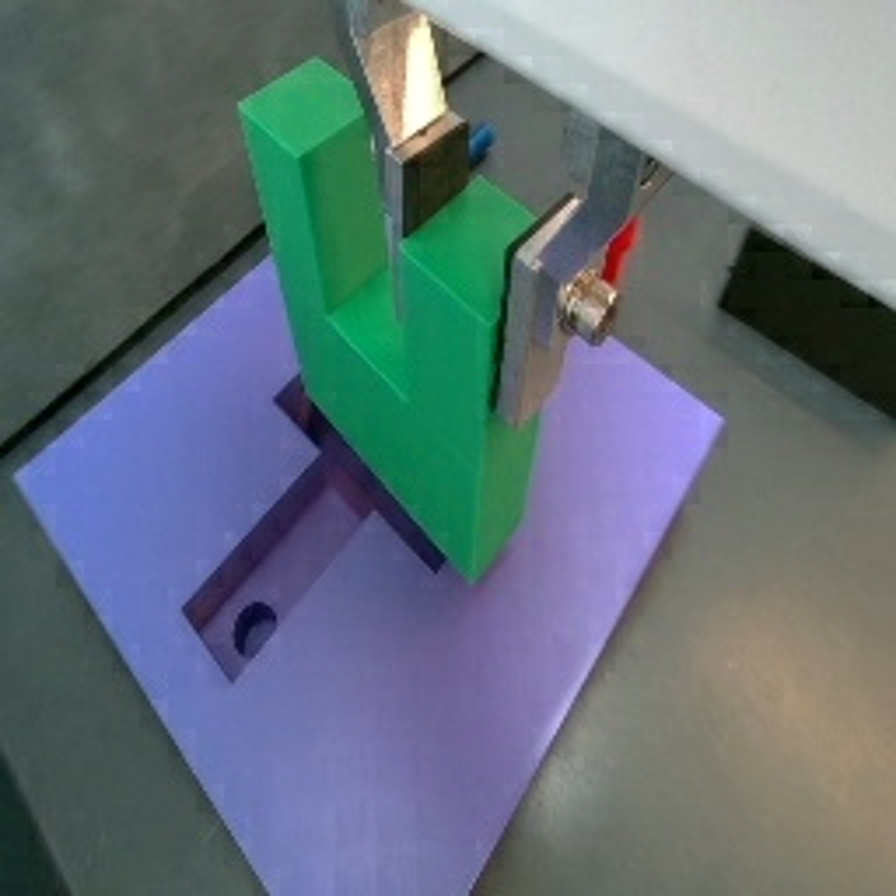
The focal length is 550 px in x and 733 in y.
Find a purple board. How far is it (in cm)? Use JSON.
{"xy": [390, 729], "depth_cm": 19.5}
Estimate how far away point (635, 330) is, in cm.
35.1
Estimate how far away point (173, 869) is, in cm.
22.2
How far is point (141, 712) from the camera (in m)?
0.25
